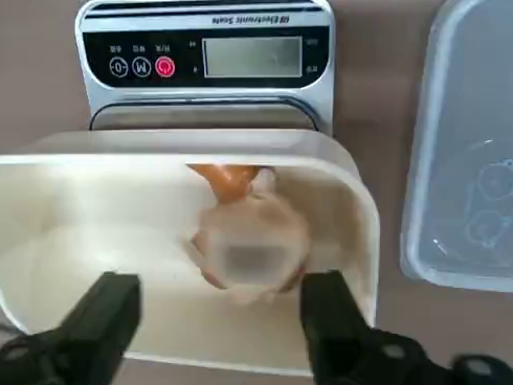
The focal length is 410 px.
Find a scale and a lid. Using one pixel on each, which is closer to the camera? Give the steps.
Scale: pixel (226, 60), depth ≈ 22.4 cm
Lid: pixel (493, 207), depth ≈ 24.9 cm
Comparison: 22.4 < 24.9
Closer to the camera: scale
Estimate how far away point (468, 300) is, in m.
0.28
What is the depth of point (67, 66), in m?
0.26
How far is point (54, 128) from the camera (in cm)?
28.1
